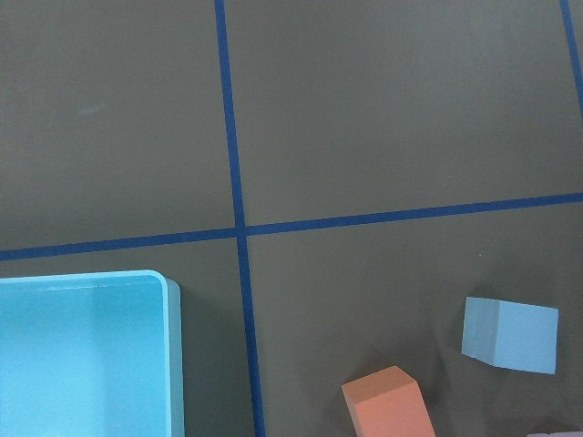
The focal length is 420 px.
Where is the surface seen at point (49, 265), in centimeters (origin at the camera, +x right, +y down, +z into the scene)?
(-24.4, 4.5, 42.5)

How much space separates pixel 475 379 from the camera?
44.2 cm

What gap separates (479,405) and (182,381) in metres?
0.305

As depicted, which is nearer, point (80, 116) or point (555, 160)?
point (80, 116)

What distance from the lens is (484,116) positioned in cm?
47.3

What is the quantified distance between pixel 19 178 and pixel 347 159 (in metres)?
0.341

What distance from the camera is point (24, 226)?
42.8cm

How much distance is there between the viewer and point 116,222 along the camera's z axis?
434 millimetres

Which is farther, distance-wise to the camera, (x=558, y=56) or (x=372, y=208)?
(x=558, y=56)

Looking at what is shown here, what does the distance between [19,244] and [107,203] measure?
96 millimetres

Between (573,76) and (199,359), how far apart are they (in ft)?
1.710

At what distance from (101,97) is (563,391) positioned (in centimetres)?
57.9

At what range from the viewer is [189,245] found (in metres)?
0.437

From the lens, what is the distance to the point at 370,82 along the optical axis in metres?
0.468

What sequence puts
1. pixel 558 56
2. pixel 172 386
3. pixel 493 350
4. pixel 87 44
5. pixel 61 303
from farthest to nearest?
pixel 558 56
pixel 87 44
pixel 61 303
pixel 493 350
pixel 172 386

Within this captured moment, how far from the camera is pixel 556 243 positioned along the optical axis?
46.3 cm

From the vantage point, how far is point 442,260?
0.453 m

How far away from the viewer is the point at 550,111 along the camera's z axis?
1.569 ft

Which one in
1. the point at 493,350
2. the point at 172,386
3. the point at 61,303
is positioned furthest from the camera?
the point at 61,303

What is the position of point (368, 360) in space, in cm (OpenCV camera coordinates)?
(7.9, 14.4, 43.6)

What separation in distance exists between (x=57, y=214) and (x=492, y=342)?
17.44 inches

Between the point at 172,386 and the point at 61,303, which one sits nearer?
the point at 172,386

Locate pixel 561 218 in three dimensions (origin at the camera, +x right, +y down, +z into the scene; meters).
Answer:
(0.298, -0.001, 0.466)
